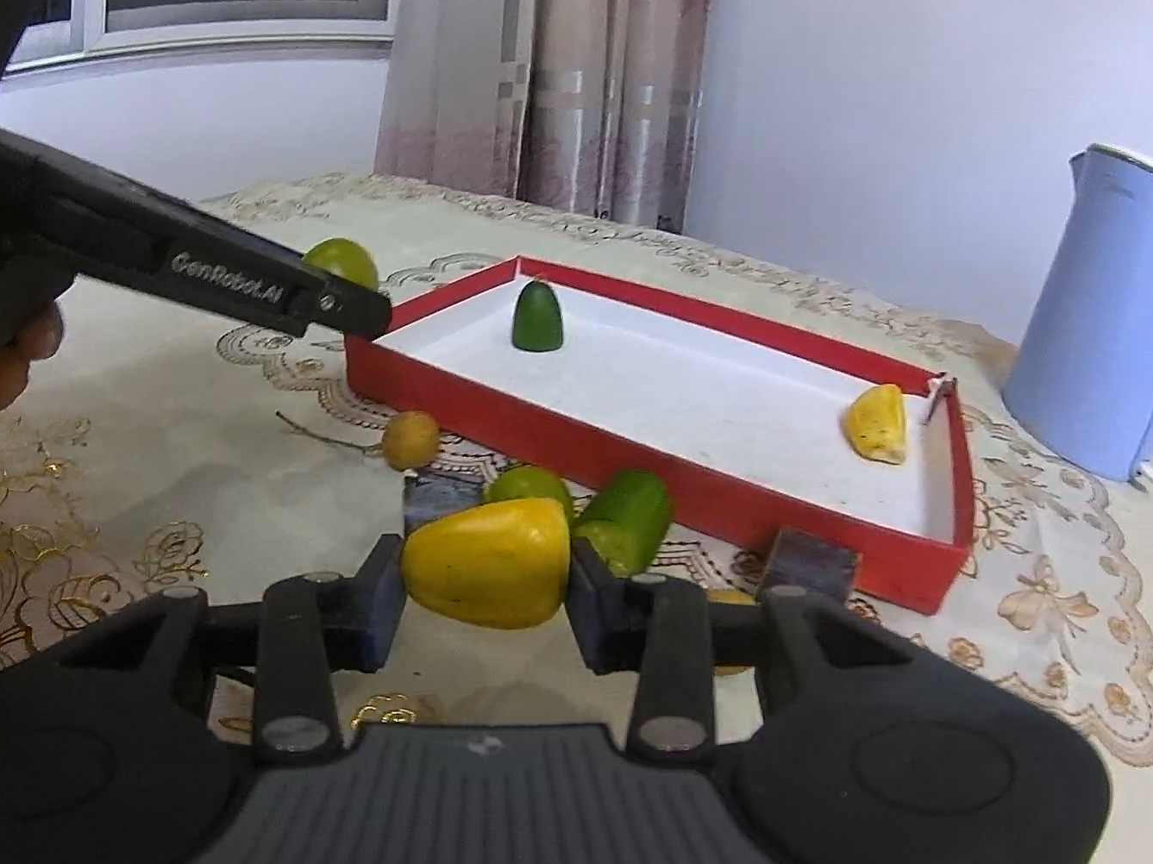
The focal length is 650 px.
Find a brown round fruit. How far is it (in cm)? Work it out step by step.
Pixel: (414, 435)
Edge pixels: (382, 441), (439, 441)
Size in pixels = 439 - 382 = 57 px
Physical size: about 2.5 cm
Depth = focal length * physical size / size in pixels = 650 * 2.5 / 57 = 28.5 cm
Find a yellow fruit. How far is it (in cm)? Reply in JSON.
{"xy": [491, 564], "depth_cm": 12.1}
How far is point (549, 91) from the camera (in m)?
1.014
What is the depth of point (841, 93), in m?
1.027
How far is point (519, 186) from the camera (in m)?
1.105
